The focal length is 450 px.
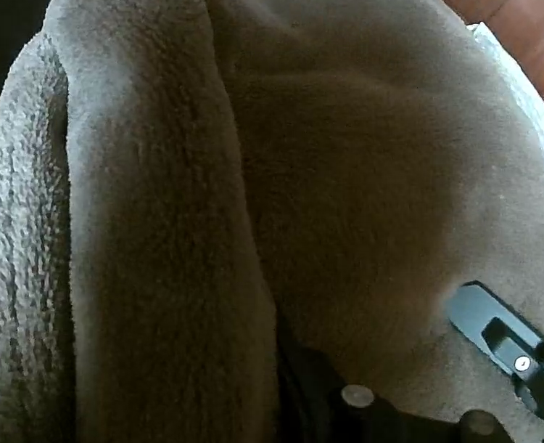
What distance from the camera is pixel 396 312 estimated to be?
139mm

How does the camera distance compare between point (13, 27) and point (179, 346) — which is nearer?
point (179, 346)

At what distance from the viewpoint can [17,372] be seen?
0.232 ft

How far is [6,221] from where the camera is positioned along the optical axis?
3.05 inches

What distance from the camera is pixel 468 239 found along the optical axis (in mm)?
151

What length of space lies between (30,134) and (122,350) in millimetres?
50

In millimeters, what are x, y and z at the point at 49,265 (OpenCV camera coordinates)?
(-42, 9, 77)

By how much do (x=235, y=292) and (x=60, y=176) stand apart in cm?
4.2

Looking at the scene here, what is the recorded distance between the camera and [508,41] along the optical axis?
2.90 metres

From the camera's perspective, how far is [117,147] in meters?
0.08

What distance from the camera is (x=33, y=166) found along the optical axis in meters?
0.08

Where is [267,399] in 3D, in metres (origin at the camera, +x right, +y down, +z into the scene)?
(0.001, 0.036, 0.084)

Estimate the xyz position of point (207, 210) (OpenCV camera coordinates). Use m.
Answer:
(-0.012, -0.002, 0.083)

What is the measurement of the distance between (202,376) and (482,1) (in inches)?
149.03

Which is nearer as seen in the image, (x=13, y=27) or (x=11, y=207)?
(x=11, y=207)

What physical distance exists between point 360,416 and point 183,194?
0.06 meters

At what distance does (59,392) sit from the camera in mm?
74

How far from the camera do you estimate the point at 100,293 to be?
0.248 ft

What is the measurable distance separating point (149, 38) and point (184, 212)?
3.9cm
